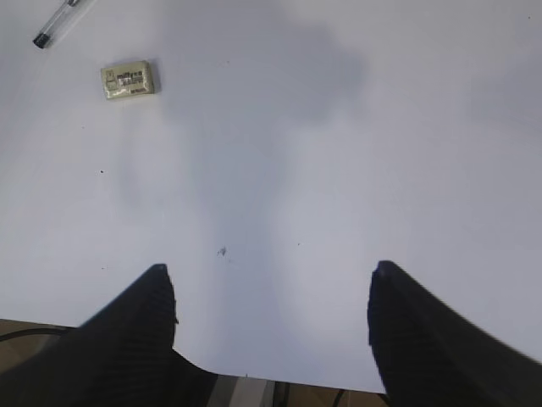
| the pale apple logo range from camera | No pale apple logo in this image. |
| pixel of the eraser | 128,78 |
| depth reading for pixel 472,186 | 11.4 in. |
